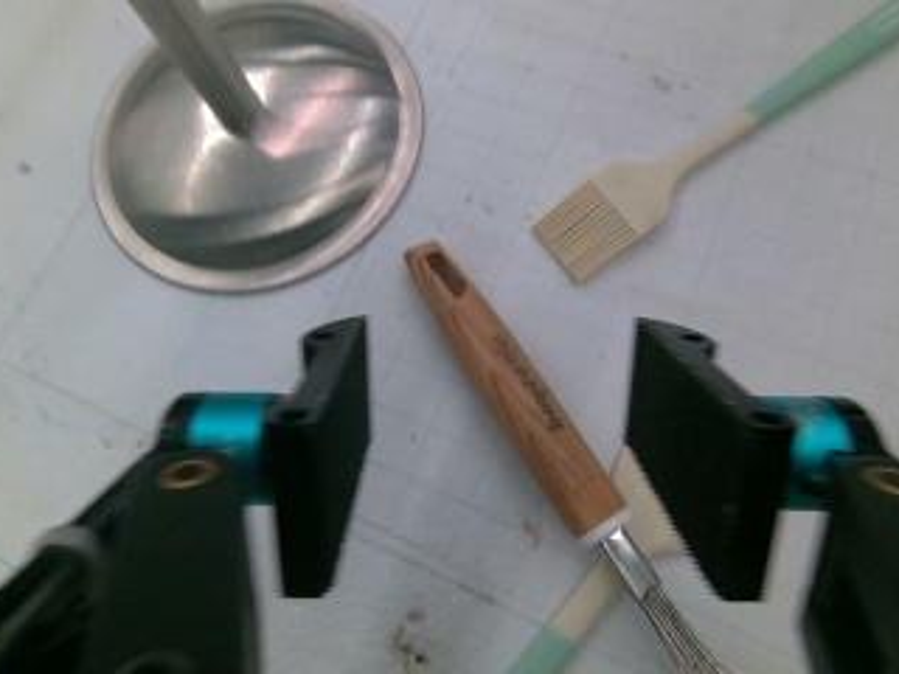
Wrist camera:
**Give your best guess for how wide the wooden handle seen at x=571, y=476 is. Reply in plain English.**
The width of the wooden handle seen at x=571, y=476 is 2 cm.

